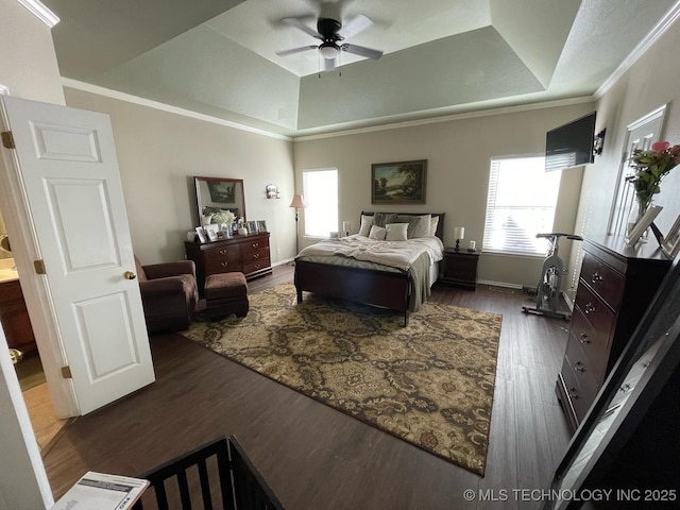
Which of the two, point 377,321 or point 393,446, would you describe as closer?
point 393,446

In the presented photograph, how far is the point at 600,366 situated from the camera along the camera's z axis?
148 centimetres

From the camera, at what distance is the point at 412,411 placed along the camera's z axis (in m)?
2.02

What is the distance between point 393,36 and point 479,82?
4.53 feet

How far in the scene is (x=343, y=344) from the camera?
2908 mm

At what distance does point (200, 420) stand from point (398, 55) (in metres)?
4.54

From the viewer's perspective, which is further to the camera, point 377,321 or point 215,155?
point 215,155

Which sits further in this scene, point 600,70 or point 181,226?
point 181,226

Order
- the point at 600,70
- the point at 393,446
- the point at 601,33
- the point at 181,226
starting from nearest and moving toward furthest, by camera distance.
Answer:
1. the point at 393,446
2. the point at 601,33
3. the point at 600,70
4. the point at 181,226

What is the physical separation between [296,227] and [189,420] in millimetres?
5106

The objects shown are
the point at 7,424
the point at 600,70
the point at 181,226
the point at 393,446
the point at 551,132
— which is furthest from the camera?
the point at 181,226

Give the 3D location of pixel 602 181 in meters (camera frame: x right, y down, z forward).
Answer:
(3.11, -0.87, 3.14)

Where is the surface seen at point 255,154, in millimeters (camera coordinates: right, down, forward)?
(-1720, -2044, 5406)

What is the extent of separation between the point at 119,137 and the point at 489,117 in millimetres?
5517

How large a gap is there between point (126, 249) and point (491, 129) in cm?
522

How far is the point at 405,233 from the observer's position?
185 inches

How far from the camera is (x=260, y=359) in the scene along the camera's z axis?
2.68 meters

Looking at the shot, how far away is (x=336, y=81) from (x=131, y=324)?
165 inches

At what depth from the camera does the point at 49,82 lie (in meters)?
2.05

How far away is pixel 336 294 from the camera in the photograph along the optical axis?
379cm

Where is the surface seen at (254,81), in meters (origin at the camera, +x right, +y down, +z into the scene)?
(-1.25, -2.53, 3.87)

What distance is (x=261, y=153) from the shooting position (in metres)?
5.55

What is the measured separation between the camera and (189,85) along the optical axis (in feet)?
11.4
